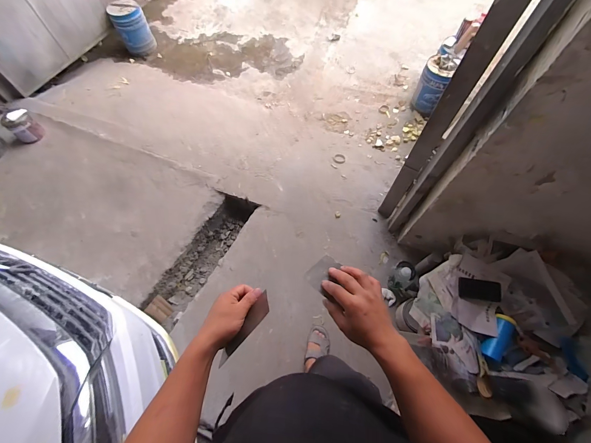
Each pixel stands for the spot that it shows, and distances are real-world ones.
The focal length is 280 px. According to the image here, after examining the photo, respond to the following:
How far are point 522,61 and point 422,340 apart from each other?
92.5 cm

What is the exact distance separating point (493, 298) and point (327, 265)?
3.124 ft

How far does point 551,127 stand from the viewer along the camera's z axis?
700 millimetres

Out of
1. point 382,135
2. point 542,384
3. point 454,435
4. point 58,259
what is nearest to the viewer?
point 454,435

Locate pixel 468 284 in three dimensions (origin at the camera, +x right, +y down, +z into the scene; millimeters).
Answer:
(689, 250, 1099)

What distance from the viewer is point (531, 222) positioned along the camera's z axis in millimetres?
1026

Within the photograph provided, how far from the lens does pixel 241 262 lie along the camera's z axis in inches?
60.37

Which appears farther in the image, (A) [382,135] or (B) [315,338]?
(A) [382,135]

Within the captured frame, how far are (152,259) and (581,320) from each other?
6.253ft

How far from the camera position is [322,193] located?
1.74 meters

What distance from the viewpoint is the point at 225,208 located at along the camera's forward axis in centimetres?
177.1

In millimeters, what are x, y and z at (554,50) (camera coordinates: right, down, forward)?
(562, -372, 600)

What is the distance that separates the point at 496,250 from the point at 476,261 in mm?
113

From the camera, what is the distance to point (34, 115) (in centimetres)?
183.2

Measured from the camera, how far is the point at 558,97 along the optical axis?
2.090 ft

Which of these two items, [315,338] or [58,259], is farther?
[58,259]

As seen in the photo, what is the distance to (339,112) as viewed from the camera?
2290 mm

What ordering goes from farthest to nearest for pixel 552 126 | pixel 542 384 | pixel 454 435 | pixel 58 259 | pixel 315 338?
pixel 58 259 > pixel 315 338 > pixel 542 384 > pixel 552 126 > pixel 454 435

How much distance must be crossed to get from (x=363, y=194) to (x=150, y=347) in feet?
4.50

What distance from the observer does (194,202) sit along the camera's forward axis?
1.69m

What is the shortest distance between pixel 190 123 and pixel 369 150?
1.33 metres

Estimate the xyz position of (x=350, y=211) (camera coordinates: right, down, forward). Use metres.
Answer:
(0.330, -0.060, 1.667)

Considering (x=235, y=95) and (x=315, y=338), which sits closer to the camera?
(x=315, y=338)
